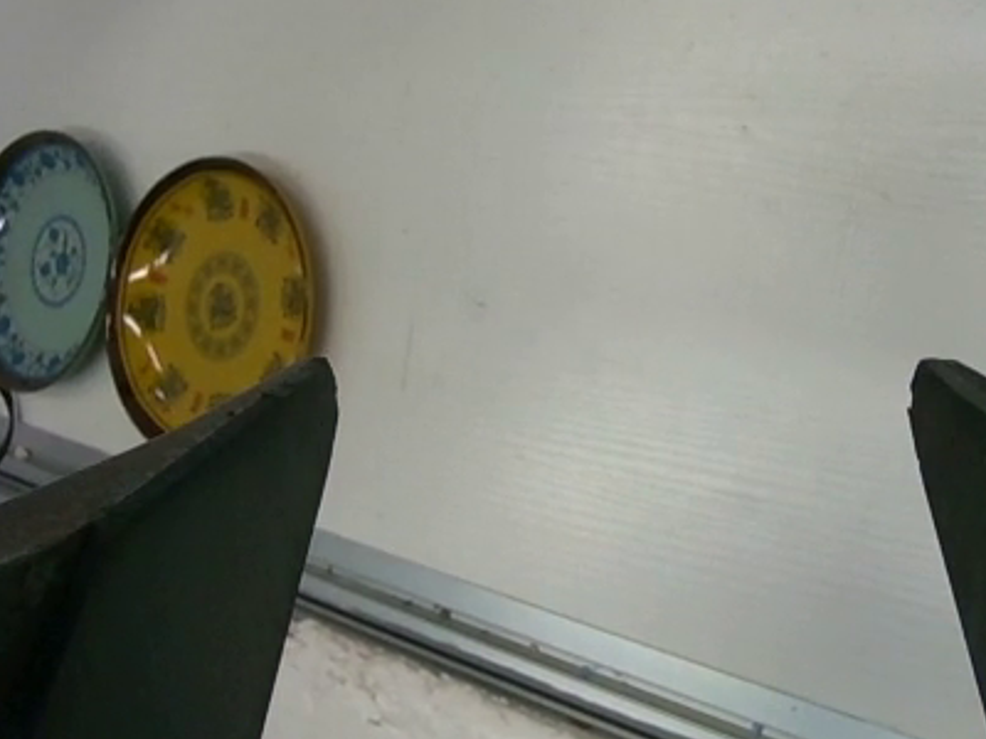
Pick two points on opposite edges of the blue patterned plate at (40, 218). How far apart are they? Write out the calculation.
True size ≈ 14.7 cm
Edges: (15, 387), (54, 134)
Apparent size = sqrt((54 - 15)^2 + (387 - 134)^2) = 256 px
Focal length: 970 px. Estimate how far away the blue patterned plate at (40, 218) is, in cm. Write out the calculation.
Depth = focal length * true size / apparent size = 970 * 14.7 / 256 = 55.7 cm
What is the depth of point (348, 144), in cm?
45.9
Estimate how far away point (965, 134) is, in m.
0.326
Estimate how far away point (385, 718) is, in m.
0.412
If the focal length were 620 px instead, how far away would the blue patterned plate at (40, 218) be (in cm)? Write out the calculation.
Depth = focal length * true size / apparent size = 620 * 14.7 / 256 = 35.6 cm
